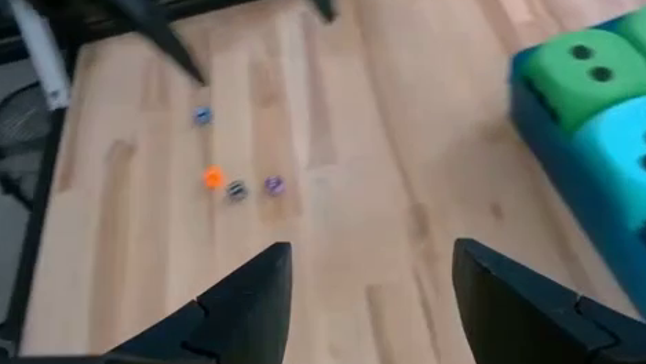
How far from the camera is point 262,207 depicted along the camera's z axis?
43.7 cm

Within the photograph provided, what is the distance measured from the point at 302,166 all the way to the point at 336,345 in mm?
178

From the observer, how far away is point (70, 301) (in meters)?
0.425

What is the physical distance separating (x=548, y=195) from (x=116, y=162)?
444 mm

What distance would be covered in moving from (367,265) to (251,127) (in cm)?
20.4

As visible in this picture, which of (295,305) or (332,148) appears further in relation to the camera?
(332,148)

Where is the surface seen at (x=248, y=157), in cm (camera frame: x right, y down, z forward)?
(-7.7, -2.5, 47.1)

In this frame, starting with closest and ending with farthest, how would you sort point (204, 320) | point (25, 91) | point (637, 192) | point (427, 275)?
point (204, 320) → point (637, 192) → point (427, 275) → point (25, 91)

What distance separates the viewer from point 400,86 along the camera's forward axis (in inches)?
18.94

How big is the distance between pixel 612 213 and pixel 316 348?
0.805 ft

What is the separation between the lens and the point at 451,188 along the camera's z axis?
0.408m

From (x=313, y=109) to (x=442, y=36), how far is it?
0.171m

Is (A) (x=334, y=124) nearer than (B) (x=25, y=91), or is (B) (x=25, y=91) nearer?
(A) (x=334, y=124)

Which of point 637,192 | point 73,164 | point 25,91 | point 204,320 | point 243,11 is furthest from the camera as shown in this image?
point 25,91

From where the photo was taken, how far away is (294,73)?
0.521 metres

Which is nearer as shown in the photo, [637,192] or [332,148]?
[637,192]

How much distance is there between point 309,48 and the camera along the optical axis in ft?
1.760

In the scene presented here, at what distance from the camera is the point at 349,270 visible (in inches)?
15.25

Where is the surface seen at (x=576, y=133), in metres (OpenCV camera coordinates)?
(0.196, -0.038, 0.337)

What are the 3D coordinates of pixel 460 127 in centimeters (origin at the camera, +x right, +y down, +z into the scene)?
(13.7, -5.4, 43.9)

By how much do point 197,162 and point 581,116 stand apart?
1.193 feet

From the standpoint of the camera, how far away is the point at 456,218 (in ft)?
1.287

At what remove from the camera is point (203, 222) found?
0.441 metres
